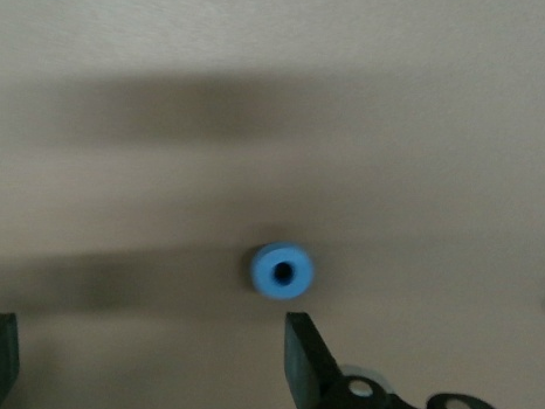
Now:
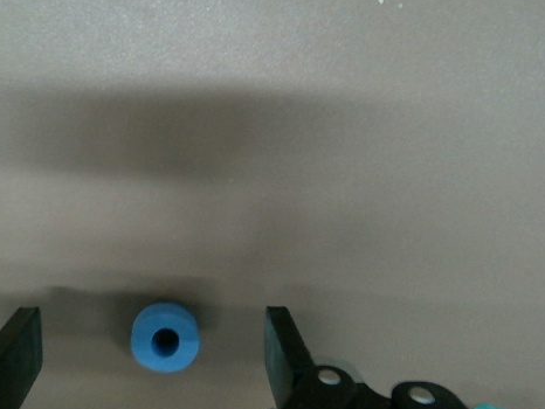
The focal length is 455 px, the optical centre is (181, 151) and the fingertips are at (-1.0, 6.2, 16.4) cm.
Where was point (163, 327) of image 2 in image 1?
[280, 261]
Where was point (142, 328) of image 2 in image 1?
[261, 265]
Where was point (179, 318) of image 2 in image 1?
[292, 252]
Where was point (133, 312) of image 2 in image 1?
[244, 253]
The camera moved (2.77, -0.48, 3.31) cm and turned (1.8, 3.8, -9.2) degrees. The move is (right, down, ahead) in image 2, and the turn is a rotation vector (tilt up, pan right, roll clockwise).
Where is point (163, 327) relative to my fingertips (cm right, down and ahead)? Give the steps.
Match in image 1: (280, 261)
Lens distortion: small
With the camera's turn undone = (280, 261) rotated by (-1.8, -3.8, 9.2) degrees = (230, 287)
Parallax in x = 230 - 163 = 67 px
Pixels from centre = 230 - 181 = 49 px
Depth = (focal length · move right - pixels from centre · move ahead) / parallax = (455 · 2.77 - 49 · 3.31) / 67 = (1260.35 - 162.19) / 67 = 1098.16 / 67 = 16.4 cm
Right of the camera = (x - centre x) · depth / focal length = (163 - 181) · 16.4 / 455 = -0.6 cm
Down from the camera = (y - centre y) · depth / focal length = (327 - 151) · 16.4 / 455 = 6.3 cm
From the fingertips = (right, down, depth) - fingertips = (-0.6, 6.3, 16.4) - (-1.0, 6.2, 16.4) = (0.4, 0.1, 0.0) cm
Between the fingers? yes
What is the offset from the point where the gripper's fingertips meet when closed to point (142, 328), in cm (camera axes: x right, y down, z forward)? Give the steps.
Match in image 1: (261, 265)
Lens distortion: small
With the camera's turn undone = (261, 265) rotated by (-1.8, -3.8, 9.2) degrees = (211, 288)
Parallax in x = 211 - 142 = 69 px
Pixels from centre = 211 - 181 = 30 px
Depth = (focal length · move right - pixels from centre · move ahead) / parallax = (455 · 2.77 - 30 · 3.31) / 69 = (1260.35 - 99.3) / 69 = 1161.05 / 69 = 16.8 cm
Right of the camera = (x - centre x) · depth / focal length = (142 - 181) · 16.8 / 455 = -1.4 cm
Down from the camera = (y - centre y) · depth / focal length = (328 - 151) · 16.8 / 455 = 6.5 cm
From the fingertips = (right, down, depth) - fingertips = (-1.4, 6.5, 16.8) - (-1.0, 6.2, 16.4) = (-0.4, 0.3, 0.4) cm
Between the fingers? yes
